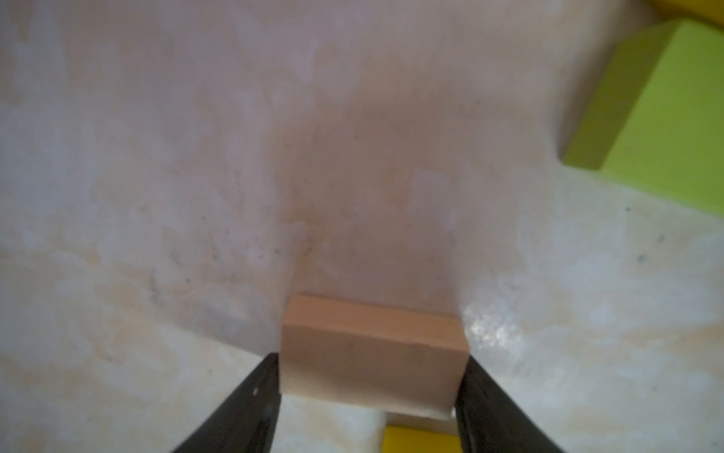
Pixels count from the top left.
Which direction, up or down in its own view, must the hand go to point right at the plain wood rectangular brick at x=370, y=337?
up
